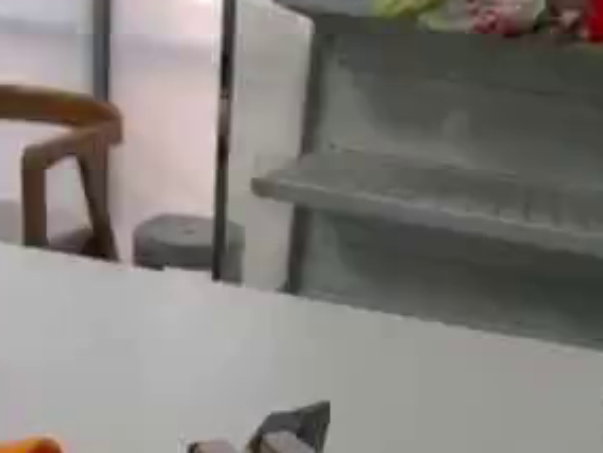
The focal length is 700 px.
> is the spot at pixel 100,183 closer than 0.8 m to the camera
nope
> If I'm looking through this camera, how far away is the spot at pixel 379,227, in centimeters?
It's about 170.6 cm away.
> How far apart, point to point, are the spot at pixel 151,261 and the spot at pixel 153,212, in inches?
Close to 16.9 in.
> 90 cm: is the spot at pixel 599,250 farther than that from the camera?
yep
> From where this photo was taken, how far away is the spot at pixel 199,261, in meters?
That's 1.787 m.
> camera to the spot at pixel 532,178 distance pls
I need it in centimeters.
The camera is 157.8 cm from the spot at pixel 532,178.
